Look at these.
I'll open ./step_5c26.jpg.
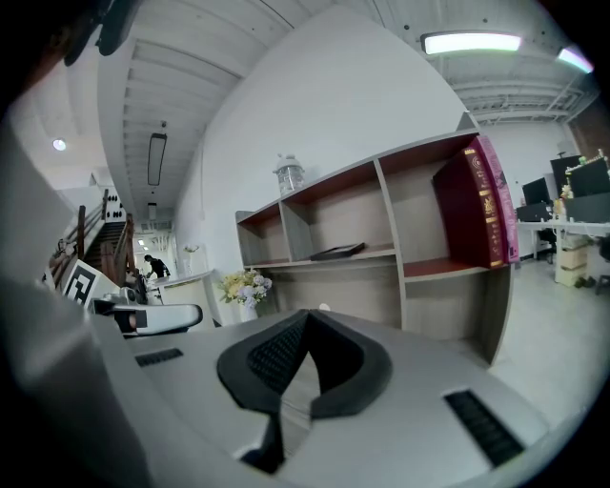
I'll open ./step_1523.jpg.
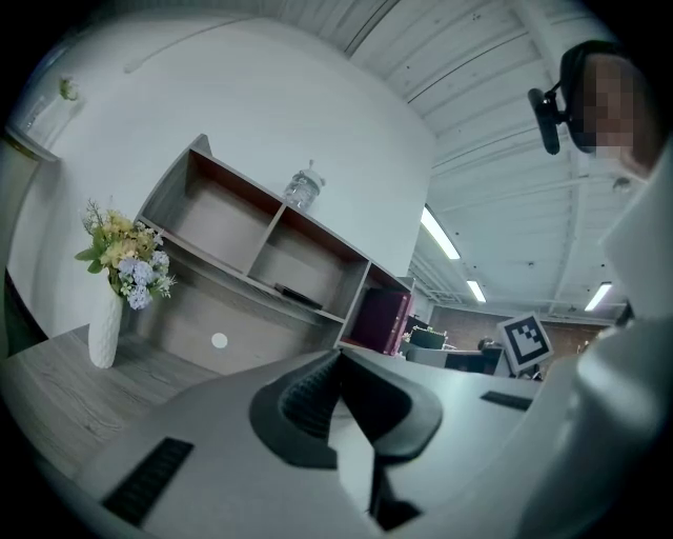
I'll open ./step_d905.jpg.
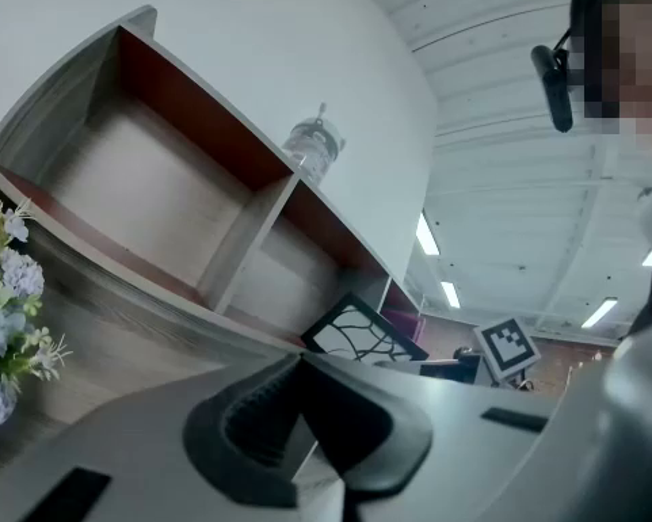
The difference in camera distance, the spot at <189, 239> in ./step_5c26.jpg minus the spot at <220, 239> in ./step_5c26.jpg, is 31.1 in.
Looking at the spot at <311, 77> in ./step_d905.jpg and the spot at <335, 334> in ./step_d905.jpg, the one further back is the spot at <311, 77> in ./step_d905.jpg.
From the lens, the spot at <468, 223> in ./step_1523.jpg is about 75.8 in away.
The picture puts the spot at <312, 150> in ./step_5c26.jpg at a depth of 20.6 in.
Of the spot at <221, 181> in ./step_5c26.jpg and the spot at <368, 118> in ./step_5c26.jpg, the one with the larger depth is the spot at <221, 181> in ./step_5c26.jpg.
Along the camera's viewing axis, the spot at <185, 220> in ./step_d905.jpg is 10.8 in out.
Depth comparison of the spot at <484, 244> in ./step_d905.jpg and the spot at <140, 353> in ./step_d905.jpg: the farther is the spot at <484, 244> in ./step_d905.jpg.
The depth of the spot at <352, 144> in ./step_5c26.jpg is 17.0 in.
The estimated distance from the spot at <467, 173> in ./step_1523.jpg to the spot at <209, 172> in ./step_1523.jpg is 87.3 in.
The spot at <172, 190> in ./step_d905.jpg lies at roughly 10.0 in from the camera.
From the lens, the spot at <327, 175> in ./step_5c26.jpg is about 14.0 in away.
